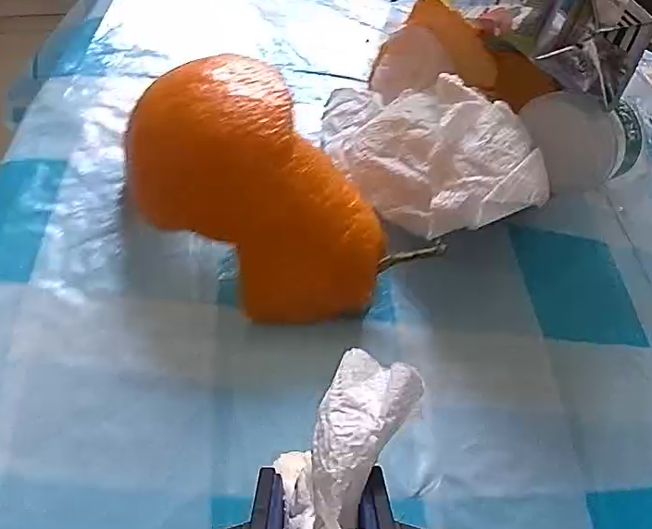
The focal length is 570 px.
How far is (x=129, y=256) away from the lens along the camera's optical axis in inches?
6.54

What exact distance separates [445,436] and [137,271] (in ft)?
0.334

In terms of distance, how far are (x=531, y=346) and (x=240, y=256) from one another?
0.103 meters

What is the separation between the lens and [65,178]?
18.1 centimetres

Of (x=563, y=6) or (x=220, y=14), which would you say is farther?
(x=220, y=14)

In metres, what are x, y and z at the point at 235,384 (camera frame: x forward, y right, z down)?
(0.147, -0.024, 0.031)

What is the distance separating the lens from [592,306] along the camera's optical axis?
0.206 meters

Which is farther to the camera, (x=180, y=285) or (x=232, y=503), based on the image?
(x=180, y=285)

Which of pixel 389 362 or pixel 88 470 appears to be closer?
pixel 88 470

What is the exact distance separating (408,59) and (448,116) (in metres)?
0.051

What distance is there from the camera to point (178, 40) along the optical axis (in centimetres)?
25.5

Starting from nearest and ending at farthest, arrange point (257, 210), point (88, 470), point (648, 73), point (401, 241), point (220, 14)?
1. point (88, 470)
2. point (257, 210)
3. point (401, 241)
4. point (648, 73)
5. point (220, 14)

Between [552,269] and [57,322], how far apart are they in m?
0.177

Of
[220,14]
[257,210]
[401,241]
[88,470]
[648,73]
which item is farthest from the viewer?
[220,14]

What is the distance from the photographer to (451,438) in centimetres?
15.3

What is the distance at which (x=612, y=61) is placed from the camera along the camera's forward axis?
183 mm

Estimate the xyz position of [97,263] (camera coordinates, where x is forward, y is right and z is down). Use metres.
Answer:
(0.162, -0.068, -0.002)

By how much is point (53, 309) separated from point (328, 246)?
0.079 m

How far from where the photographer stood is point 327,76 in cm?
26.3

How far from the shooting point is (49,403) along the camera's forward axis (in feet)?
0.425

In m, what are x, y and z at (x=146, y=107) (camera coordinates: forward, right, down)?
(0.158, -0.052, -0.047)

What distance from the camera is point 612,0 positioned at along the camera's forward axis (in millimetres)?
172

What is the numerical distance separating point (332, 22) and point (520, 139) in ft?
0.530
